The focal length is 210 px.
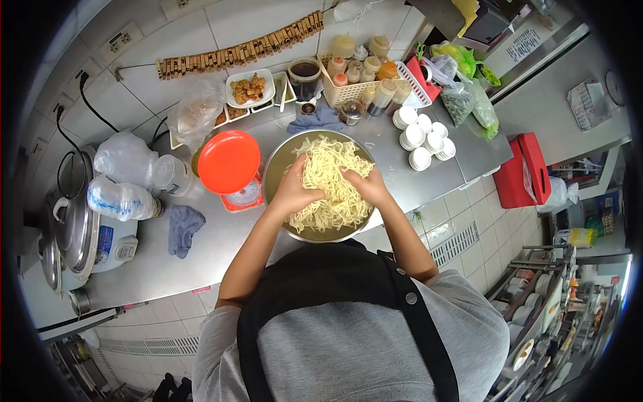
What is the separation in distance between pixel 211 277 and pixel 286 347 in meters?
0.509

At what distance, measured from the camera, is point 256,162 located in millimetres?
462

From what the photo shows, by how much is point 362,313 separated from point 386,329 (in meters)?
0.037

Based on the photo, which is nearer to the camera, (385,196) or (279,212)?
(279,212)

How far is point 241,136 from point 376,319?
0.442 metres

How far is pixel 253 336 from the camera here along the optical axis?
19.2 centimetres

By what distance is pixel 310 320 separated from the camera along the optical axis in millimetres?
201

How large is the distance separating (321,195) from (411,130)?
0.441m

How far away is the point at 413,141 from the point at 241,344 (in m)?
0.692

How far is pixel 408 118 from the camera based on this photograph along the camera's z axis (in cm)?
61.9

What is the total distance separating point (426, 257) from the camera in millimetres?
371

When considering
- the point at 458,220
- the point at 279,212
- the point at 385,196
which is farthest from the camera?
the point at 458,220

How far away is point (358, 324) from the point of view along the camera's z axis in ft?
0.635

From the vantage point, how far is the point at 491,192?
5.254 feet

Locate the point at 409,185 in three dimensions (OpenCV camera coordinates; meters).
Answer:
(0.285, -0.053, 0.665)

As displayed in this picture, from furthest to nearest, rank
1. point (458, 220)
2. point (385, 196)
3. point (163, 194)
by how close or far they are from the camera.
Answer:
point (458, 220)
point (163, 194)
point (385, 196)

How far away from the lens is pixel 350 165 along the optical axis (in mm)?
384

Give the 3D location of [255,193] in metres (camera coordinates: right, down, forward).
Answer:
(-0.200, -0.022, 0.570)

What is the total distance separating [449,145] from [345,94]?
1.355 feet

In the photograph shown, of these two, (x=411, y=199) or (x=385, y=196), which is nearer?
(x=385, y=196)

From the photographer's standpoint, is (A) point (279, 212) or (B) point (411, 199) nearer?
(A) point (279, 212)

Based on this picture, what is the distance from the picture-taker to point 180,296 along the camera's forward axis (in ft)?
3.859

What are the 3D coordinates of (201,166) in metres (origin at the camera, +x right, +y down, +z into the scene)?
(-0.310, -0.088, 0.442)
